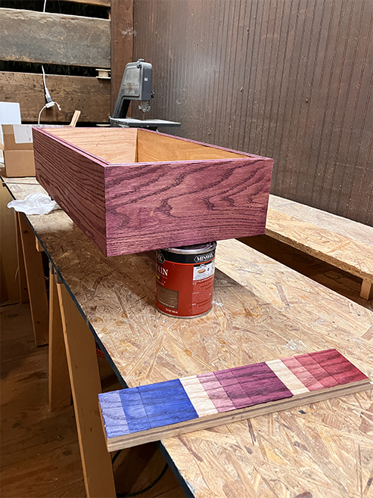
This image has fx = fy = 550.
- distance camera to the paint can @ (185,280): 1.0 metres
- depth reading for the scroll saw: 2.3 metres
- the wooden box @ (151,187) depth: 0.9 metres
